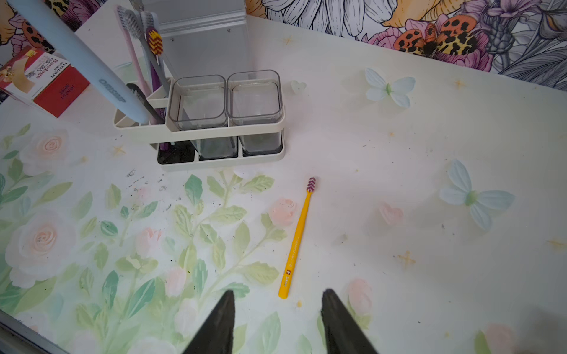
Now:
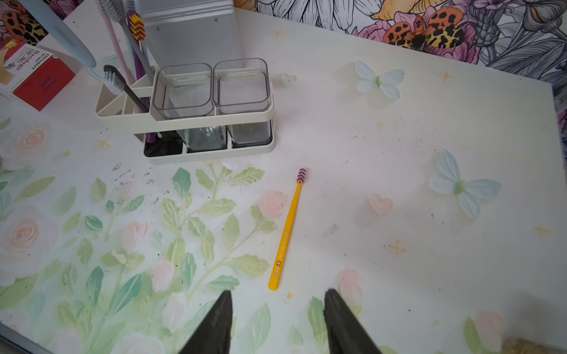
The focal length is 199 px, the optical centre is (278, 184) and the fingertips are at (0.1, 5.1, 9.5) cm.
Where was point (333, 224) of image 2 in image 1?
[343, 233]
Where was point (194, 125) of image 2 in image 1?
[207, 135]
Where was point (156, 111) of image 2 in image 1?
[171, 123]
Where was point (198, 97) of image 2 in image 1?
[211, 107]
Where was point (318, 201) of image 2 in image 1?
[328, 210]
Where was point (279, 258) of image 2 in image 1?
[289, 266]
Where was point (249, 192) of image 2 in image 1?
[260, 200]
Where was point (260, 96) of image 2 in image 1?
[273, 108]
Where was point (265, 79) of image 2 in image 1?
[277, 91]
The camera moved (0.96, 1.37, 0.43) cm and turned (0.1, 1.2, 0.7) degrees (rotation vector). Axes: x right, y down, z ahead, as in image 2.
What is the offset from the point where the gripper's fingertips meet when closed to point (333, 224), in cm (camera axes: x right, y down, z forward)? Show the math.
Match in image 1: (343, 233)
Lens distortion: small
Without the rotation = (343, 233) rotated by (-0.1, -1.2, -0.7) degrees = (339, 232)
Shift in y = 232 - 224 = 8 px, too small to triangulate
Depth by eye ≈ 31.6 cm
Right of the camera ≈ 8.8 cm
Down from the camera ≈ 5.9 cm
From the fingertips = (right, down, depth) - fingertips = (8.8, 5.9, 31.6) - (0.1, 5.1, 9.5) = (8.7, 0.8, 22.1) cm
Between the fingers? no
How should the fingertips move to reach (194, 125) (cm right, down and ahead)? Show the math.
Match in image 1: (207, 135)
Lens distortion: small, but non-square pixels can throw off triangulation
Depth by eye ≈ 27.4 cm
Right of the camera ≈ -11.6 cm
Down from the camera ≈ -7.6 cm
From the fingertips = (right, down, depth) - fingertips = (-11.6, -7.6, 27.4) - (0.1, 5.1, 9.5) = (-11.7, -12.7, 17.9) cm
Between the fingers? no
